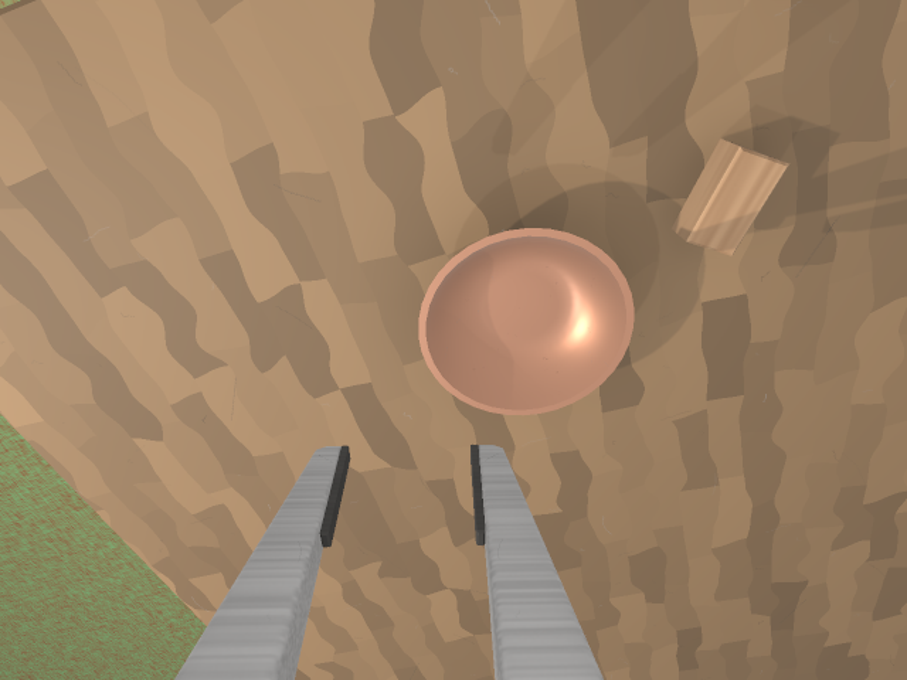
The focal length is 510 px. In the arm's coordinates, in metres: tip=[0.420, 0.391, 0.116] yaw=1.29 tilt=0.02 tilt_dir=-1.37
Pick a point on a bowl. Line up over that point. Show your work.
Bowl: pixel (526, 322)
Where the gripper would land: (422, 330)
Error right in the picture ~ 0.044 m
Error up in the picture ~ -0.007 m
Picture right, in the arm's axes = (cos(yaw), sin(yaw)) = (cos(1.29), sin(1.29)) = (0.277, 0.961)
Picture up, in the arm's axes = (-sin(yaw), cos(yaw)) = (-0.961, 0.277)
Move = error right * picture right + error up * picture up = 0.044 * (0.277, 0.961) + (-0.007) * (-0.961, 0.277) = (0.019, 0.040) m
New position = tip + move = (0.420, 0.391) + (0.019, 0.040) = (0.439, 0.431) m
Length of the move = sqrt(0.019**2 + 0.040**2) = 0.044 m
Lined up before moving (within 0.02 m)? 0.044 >= 0.02, so no
